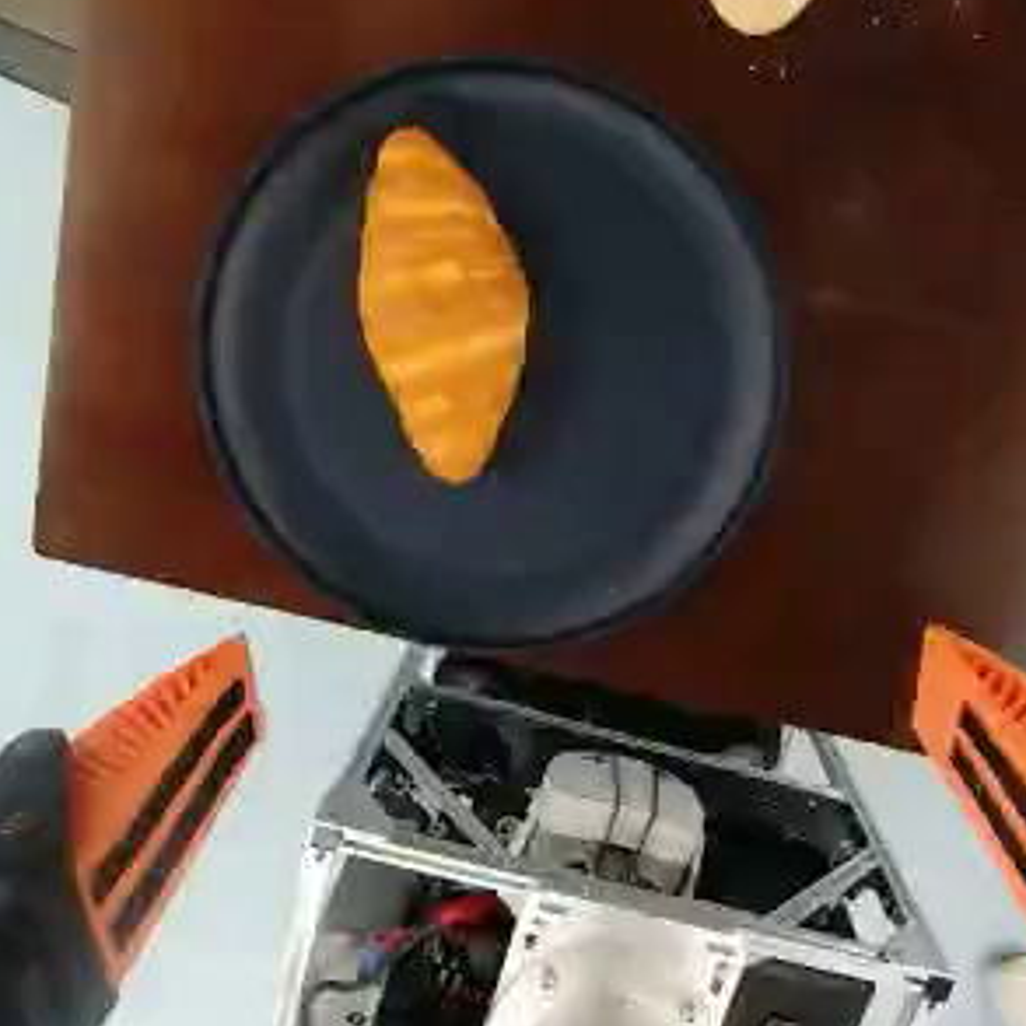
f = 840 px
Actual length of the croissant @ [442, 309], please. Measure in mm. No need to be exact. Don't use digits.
One hundred thirty-three millimetres.
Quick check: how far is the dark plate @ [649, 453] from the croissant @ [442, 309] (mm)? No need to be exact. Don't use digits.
One hundred sixteen millimetres.
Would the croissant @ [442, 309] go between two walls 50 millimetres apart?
No.
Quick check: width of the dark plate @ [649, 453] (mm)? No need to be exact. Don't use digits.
Two hundred fifty-four millimetres.
